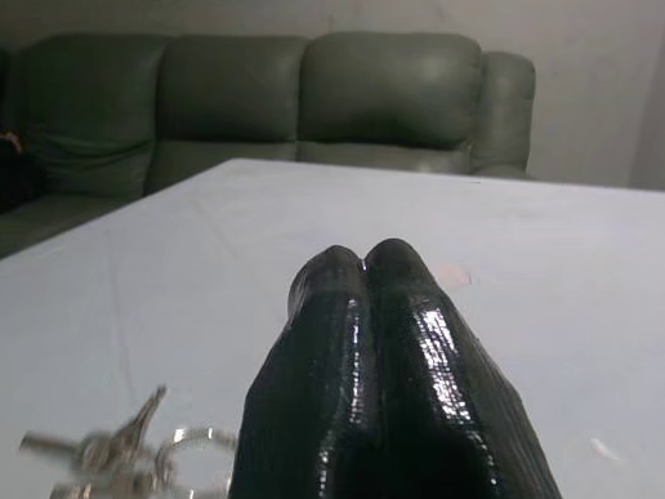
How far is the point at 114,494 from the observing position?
8.97 inches

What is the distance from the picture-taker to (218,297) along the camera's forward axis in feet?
1.34

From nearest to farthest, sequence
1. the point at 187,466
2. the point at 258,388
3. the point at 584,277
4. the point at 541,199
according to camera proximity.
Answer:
the point at 258,388, the point at 187,466, the point at 584,277, the point at 541,199

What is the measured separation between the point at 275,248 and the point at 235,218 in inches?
4.28

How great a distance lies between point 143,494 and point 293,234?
34.2cm

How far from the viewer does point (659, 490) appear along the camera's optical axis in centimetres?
25.0

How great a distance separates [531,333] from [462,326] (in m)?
0.33

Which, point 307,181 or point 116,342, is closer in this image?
point 116,342

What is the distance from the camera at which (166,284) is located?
0.43 m

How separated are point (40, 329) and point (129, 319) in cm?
5.7

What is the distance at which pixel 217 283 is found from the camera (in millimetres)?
433

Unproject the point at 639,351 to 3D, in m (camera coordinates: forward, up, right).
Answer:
(0.360, -0.068, 0.205)

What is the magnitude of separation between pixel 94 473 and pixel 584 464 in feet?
0.76

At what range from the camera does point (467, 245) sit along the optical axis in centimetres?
53.1

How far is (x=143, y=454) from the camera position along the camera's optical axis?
0.25 m

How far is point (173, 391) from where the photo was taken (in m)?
0.29

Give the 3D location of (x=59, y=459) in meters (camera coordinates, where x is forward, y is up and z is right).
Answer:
(0.244, -0.098, -0.128)

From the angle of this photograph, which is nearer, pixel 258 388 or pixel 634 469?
pixel 258 388

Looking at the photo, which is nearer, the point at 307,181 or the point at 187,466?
the point at 187,466

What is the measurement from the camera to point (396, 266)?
89 mm

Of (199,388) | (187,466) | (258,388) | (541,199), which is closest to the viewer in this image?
(258,388)

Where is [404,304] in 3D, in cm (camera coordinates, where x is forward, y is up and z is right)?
(7.4, -0.8, 1.0)

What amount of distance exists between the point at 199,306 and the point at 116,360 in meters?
0.08
